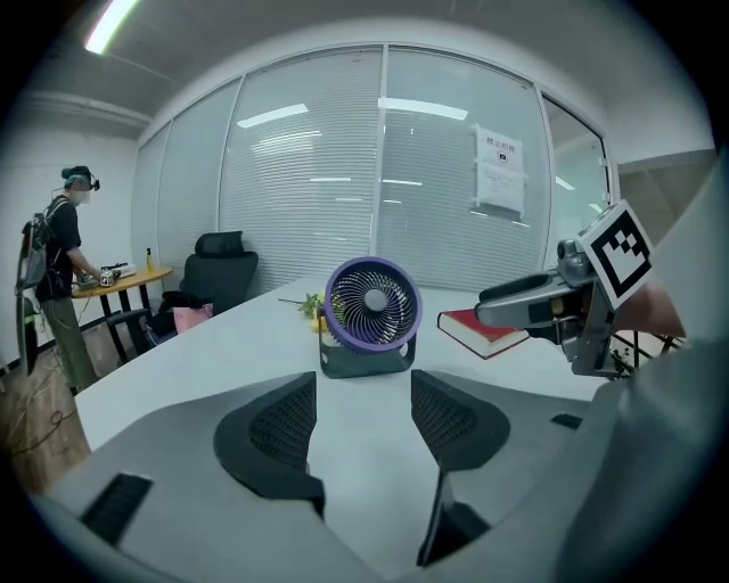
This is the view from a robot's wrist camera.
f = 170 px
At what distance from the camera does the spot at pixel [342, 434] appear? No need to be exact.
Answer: 171 millimeters
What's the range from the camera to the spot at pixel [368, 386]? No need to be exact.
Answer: 253 millimeters
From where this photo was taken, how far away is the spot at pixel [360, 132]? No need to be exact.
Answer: 732 millimeters
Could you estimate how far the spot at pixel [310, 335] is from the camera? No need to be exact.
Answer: 385 millimeters
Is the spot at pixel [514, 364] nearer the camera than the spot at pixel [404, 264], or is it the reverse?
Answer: the spot at pixel [514, 364]
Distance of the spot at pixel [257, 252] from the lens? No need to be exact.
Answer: 961 millimeters
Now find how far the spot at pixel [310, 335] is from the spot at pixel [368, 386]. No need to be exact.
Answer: 194 millimeters
